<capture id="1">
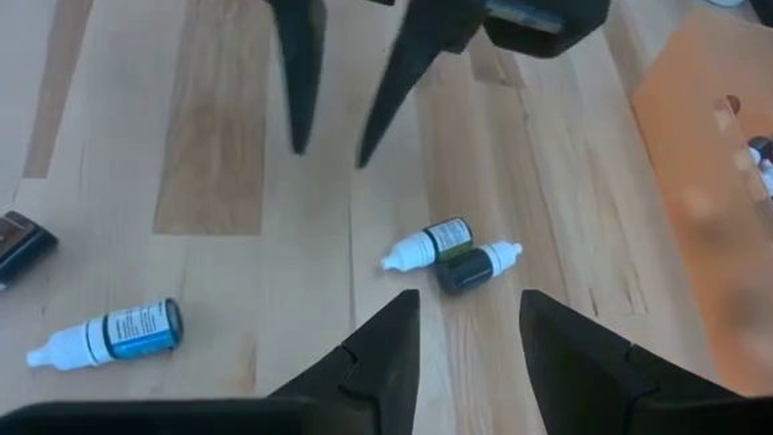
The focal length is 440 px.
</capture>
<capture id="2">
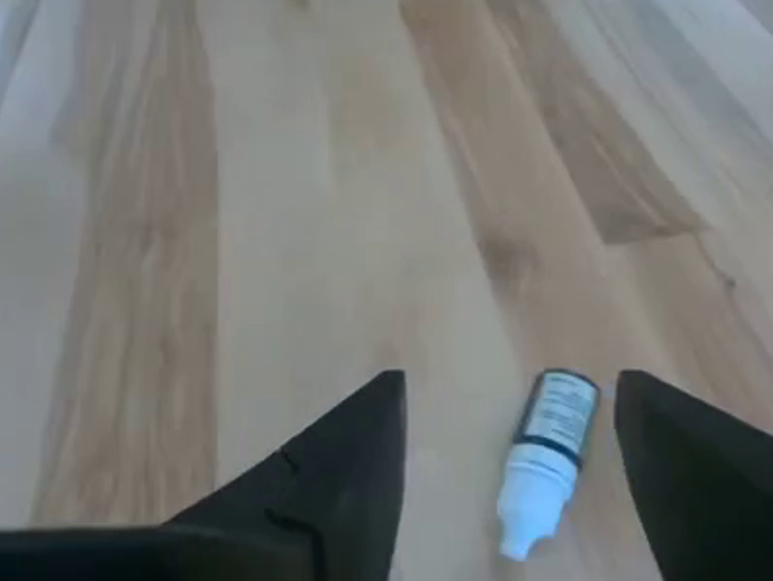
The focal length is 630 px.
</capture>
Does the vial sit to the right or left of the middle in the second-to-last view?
Left
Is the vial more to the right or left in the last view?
Right
